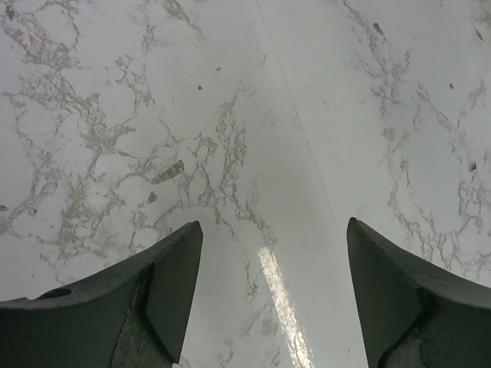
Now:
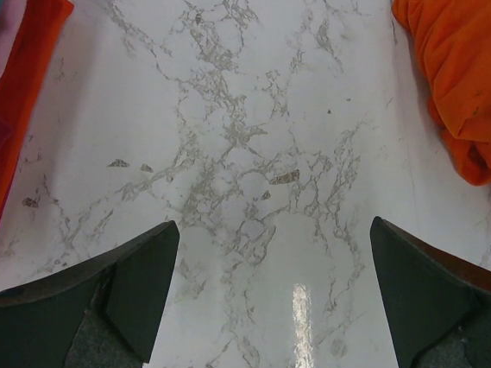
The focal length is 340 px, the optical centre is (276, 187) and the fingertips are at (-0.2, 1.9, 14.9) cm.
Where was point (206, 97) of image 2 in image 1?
[50, 106]
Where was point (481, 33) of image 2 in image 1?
out of view
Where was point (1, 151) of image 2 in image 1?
out of view
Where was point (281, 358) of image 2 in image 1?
[213, 357]
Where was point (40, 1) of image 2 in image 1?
out of view
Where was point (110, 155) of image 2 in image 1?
out of view
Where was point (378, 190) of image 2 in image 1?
[272, 158]
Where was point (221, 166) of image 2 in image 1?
[91, 180]
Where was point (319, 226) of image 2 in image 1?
[219, 213]
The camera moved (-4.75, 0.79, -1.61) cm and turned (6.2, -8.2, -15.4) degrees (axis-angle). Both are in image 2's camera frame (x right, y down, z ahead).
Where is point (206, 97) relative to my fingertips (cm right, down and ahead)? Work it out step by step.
Same point in image 1: (50, 106)
Lens distortion: small
Without the rotation = (50, 106) rotated by (-6.2, 8.2, 15.4) degrees = (140, 103)
Parallax in x = 140 − 206 = -66 px
Pixels from centre = 140 − 276 = -136 px
Depth = (focal length × move right − pixels from centre × move ahead) ÷ parallax = (340 × (-4.75) − (-136) × (-1.61)) ÷ (-66) = (-1615 − 218.96) ÷ (-66) = -1833.96 ÷ (-66) = 27.8 cm
Right of the camera = (x − centre x) × depth ÷ focal length = (206 − 276) × 27.8 ÷ 340 = -5.7 cm
Down from the camera = (y − centre y) × depth ÷ focal length = (97 − 187) × 27.8 ÷ 340 = -7.4 cm
From the fingertips = (right, down, depth) − fingertips = (-5.7, -7.4, 27.8) − (-0.2, 1.9, 14.9) = (-5.5, -9.3, 12.9) cm
Between the fingers? no
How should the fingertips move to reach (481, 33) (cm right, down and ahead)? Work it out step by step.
Same point in image 1: out of view, so can't triangulate
Depth by eye ≈ 25.8 cm
Right of the camera ≈ 15.8 cm
Down from the camera ≈ -11.9 cm
From the fingertips = (right, down, depth) − fingertips = (15.8, -11.9, 25.8) − (-0.2, 1.9, 14.9) = (16.0, -13.8, 10.9) cm
Between the fingers? no
